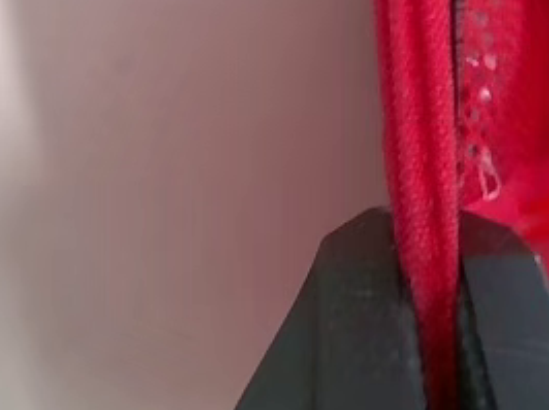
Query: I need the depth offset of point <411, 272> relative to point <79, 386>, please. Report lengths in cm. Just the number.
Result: -4.1
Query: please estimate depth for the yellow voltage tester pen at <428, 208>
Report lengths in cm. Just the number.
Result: No yellow voltage tester pen visible.
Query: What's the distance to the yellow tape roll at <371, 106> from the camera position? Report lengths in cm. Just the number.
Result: No yellow tape roll in view.
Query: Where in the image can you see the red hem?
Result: <411, 71>
